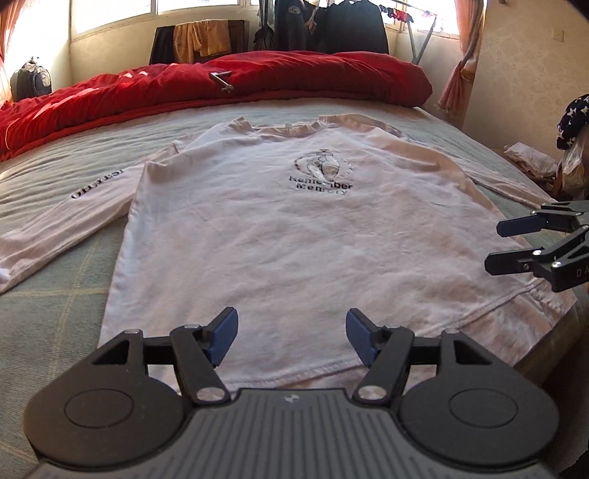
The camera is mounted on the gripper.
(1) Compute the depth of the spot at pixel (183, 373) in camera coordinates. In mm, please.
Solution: Approximately 67 millimeters
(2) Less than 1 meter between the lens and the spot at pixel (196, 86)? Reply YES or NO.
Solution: YES
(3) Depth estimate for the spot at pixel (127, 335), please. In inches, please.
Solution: Approximately 3.2 inches
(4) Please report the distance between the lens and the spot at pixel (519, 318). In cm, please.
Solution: Approximately 18.4 centimeters
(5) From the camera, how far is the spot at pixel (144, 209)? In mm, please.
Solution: Approximately 258 millimeters
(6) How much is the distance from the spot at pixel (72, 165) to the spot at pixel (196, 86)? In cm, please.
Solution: Approximately 43.7 centimeters
